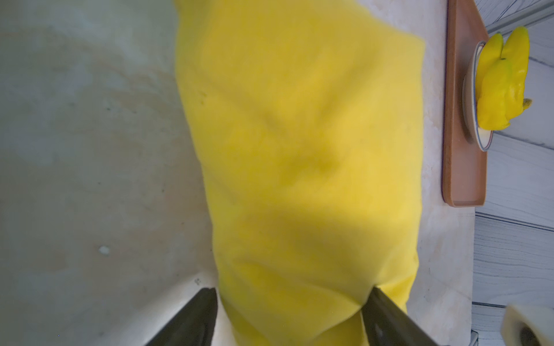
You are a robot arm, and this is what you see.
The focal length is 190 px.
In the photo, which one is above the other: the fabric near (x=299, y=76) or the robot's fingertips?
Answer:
the fabric near (x=299, y=76)
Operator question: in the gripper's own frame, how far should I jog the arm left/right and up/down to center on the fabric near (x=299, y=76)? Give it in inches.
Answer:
right 0.2, up 3.4
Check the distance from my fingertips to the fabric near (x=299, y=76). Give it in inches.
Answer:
3.4
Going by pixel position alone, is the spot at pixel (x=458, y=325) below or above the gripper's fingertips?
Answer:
below
